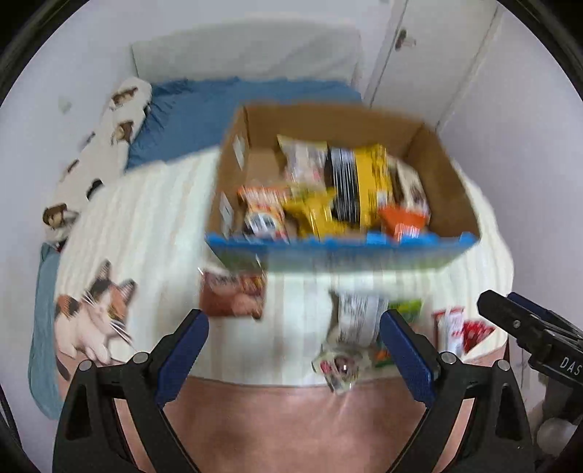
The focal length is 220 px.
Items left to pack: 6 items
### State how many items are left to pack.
There are 6 items left to pack.

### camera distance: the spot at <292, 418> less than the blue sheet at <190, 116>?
yes

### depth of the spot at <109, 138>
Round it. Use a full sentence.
The distance between the camera and the spot at <109, 138> comes out to 29 in.

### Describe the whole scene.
An open cardboard box holding several colourful packets sits on a bed with a light patterned cover. More small packets lie on the bed in front of it, and black gripper parts show at the bottom and right edges. White walls surround the bed.

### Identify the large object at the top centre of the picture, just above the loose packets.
It is an open cardboard box with packets inside.

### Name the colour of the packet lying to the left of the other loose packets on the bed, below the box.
The packet is dark red or maroon.

